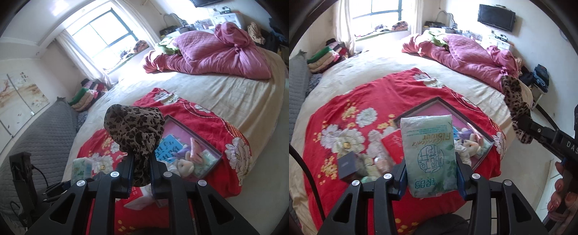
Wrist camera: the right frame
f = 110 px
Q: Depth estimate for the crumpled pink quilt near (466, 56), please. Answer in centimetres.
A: Estimated at 70.1 centimetres.
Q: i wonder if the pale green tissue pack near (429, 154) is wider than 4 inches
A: No
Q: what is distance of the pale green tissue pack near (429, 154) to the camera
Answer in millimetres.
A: 92 millimetres from the camera.
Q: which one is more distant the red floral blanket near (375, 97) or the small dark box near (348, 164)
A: The red floral blanket, I'd say.
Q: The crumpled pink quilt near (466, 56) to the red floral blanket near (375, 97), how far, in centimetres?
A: Roughly 70.5 centimetres.
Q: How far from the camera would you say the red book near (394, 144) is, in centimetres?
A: The red book near (394, 144) sits about 26.1 centimetres away.
